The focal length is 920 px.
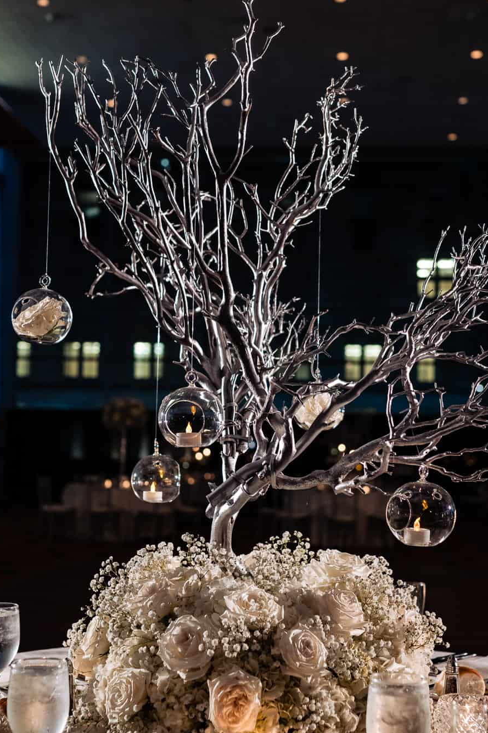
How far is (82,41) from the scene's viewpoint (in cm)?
878

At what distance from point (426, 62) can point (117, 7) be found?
305cm

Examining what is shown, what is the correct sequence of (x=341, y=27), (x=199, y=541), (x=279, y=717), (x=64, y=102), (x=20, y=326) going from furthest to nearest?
(x=64, y=102) > (x=341, y=27) > (x=20, y=326) > (x=199, y=541) > (x=279, y=717)

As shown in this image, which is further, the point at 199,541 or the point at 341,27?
the point at 341,27

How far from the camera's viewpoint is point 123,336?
41.3 feet

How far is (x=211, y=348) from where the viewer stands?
228 centimetres

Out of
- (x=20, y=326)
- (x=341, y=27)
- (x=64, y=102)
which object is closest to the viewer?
(x=20, y=326)

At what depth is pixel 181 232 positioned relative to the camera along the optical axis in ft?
8.35

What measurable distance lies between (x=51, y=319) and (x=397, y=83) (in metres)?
7.97

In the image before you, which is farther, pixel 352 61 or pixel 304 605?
pixel 352 61

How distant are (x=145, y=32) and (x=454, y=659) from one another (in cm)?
758

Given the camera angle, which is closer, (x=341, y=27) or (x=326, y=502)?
(x=341, y=27)

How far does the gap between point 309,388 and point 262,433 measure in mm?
176

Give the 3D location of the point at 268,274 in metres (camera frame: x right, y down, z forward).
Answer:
(0.06, -0.22, 2.18)

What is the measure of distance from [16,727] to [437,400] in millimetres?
10915

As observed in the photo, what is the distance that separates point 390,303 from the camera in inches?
500

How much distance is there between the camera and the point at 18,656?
233 centimetres

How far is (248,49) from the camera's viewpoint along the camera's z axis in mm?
1937

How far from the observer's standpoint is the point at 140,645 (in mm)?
1639

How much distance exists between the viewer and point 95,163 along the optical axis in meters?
2.22

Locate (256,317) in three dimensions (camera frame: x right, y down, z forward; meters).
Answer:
(0.03, -0.11, 2.16)

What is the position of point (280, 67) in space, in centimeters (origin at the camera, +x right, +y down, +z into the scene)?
(36, -292, 910)

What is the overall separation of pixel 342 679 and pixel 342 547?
960 cm
